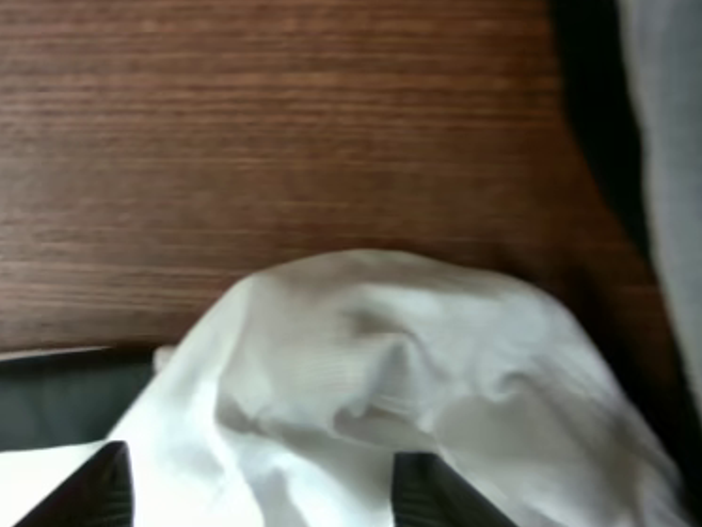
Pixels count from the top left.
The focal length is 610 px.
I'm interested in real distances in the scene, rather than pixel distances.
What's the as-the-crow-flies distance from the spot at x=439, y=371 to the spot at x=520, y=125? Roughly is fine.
2 in.
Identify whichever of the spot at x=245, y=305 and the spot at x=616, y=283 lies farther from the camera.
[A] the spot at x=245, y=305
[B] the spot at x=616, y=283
[B]
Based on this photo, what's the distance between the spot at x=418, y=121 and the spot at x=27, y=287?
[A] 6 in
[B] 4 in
[B]
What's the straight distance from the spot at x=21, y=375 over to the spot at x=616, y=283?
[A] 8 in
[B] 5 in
[B]
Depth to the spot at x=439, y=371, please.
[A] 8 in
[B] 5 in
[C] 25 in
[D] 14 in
[B]
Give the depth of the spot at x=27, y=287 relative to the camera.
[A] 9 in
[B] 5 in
[B]
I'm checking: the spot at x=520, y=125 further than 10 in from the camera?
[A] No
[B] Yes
[A]
